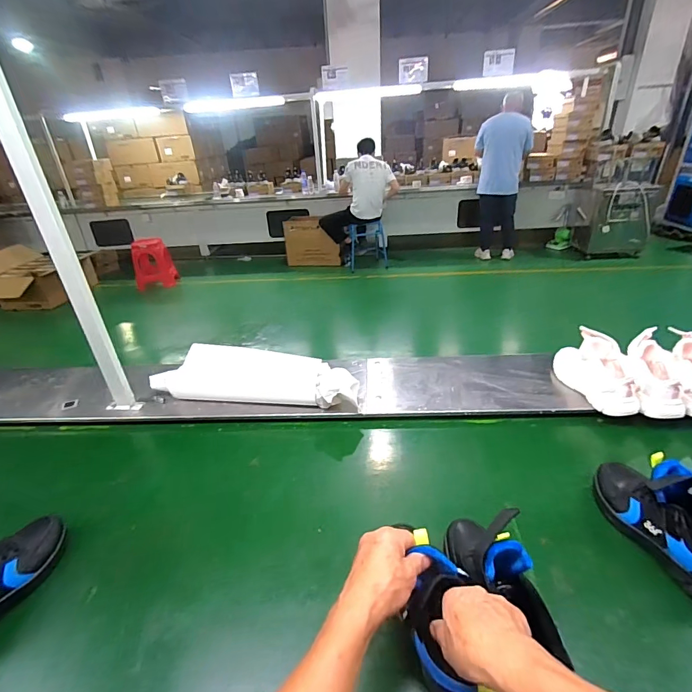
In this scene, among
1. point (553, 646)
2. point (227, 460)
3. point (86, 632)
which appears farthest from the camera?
point (227, 460)

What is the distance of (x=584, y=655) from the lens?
19.74 inches

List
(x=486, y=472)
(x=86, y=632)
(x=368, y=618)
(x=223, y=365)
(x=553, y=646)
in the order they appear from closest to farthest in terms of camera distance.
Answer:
(x=368, y=618) < (x=553, y=646) < (x=86, y=632) < (x=486, y=472) < (x=223, y=365)

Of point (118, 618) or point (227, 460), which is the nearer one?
point (118, 618)

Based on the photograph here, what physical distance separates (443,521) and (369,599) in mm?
326

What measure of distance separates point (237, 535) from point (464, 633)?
0.433 meters

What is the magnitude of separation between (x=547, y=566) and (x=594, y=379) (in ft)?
1.513

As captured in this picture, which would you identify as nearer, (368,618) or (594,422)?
(368,618)

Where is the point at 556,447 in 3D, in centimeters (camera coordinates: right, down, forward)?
(43.8, 21.2, 79.4)

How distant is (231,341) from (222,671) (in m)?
2.501

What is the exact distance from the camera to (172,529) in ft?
2.218

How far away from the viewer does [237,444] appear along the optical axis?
0.845 meters

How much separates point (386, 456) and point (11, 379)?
1006 millimetres

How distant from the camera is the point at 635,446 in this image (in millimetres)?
863

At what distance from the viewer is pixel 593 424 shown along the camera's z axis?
0.870 m

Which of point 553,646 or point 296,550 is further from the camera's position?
point 296,550

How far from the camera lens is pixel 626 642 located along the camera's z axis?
503mm

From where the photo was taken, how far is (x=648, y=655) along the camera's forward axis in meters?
0.487

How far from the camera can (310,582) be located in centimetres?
57.3

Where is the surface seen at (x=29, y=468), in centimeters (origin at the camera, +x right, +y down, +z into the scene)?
(-74.0, 28.7, 89.1)

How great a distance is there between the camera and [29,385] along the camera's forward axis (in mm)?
1013

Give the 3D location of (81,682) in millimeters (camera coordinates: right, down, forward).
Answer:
(-343, 436, 493)

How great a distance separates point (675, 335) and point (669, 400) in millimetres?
169
